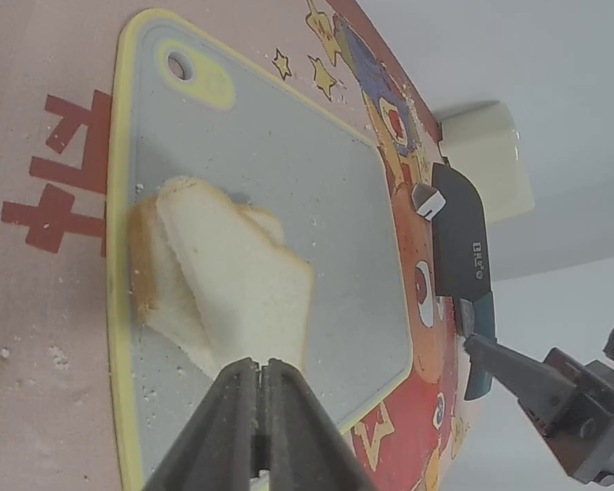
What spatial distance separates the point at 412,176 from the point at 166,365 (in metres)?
0.401

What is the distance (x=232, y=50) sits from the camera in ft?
0.538

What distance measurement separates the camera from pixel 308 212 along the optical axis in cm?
20.0

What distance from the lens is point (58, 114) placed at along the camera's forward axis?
0.286 feet

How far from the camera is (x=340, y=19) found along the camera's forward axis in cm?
34.4

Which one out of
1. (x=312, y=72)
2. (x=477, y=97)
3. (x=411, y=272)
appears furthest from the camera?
(x=477, y=97)

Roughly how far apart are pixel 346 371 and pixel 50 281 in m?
0.168

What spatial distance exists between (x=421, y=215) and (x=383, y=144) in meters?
0.104

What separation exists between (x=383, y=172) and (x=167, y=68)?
24.4cm

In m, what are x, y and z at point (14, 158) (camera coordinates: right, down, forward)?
(-0.079, -0.021, 0.075)

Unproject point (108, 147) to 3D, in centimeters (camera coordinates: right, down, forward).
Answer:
(-6.4, -3.0, 10.2)

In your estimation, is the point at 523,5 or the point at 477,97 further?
the point at 477,97

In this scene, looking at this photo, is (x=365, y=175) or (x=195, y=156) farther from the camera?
(x=365, y=175)

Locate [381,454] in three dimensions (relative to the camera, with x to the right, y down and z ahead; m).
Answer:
(0.055, 0.149, 0.243)

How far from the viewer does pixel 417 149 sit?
0.509 m

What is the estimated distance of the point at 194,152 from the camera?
0.432 ft

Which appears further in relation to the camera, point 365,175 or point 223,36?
point 365,175

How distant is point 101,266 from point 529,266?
157.9 cm

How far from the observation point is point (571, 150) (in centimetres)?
100.1

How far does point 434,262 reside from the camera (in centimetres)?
44.3

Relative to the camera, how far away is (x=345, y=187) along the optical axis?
0.251 metres

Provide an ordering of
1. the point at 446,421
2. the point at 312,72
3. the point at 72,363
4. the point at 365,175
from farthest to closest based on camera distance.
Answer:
the point at 446,421, the point at 365,175, the point at 312,72, the point at 72,363

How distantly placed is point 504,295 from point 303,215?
1439mm
